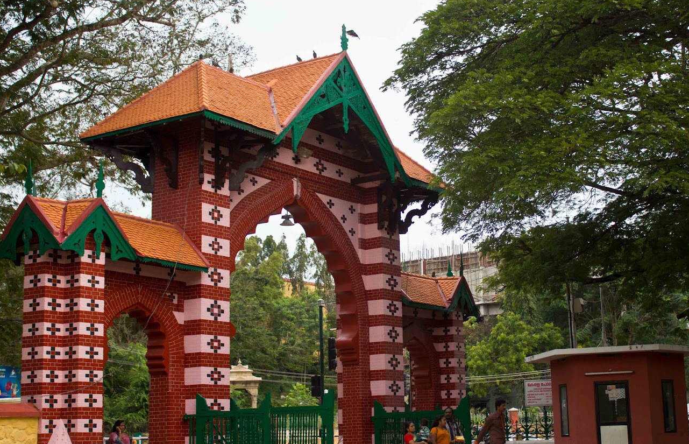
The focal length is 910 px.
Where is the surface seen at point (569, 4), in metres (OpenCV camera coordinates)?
(4.30, -4.15, 17.17)

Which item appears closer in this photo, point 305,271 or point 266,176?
point 266,176

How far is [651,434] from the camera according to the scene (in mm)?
19555

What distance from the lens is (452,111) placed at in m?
17.3

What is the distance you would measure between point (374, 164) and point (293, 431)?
25.5ft

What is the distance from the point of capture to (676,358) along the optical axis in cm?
2072

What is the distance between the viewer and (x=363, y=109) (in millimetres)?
21801

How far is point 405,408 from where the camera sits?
75.8 feet

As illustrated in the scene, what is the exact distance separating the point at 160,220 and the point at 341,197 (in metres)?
5.21

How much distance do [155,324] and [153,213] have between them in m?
2.59

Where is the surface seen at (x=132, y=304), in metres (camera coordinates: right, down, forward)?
(-3.96, 1.54, 17.16)

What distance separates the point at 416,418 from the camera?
2113 cm

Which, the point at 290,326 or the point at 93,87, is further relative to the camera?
the point at 290,326

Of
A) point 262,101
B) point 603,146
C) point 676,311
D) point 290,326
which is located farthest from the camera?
point 290,326

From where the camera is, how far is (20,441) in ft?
48.9

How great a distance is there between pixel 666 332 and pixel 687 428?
28659 mm

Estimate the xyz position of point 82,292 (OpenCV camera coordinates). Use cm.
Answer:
(-454, 122, 1593)

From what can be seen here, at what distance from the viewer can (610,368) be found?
20.3 m

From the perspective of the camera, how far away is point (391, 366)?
22.5 m

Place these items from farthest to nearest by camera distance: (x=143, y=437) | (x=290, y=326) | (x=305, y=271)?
(x=305, y=271)
(x=290, y=326)
(x=143, y=437)

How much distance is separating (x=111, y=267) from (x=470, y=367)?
37696mm

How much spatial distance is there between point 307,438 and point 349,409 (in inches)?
162

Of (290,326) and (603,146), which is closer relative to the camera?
(603,146)
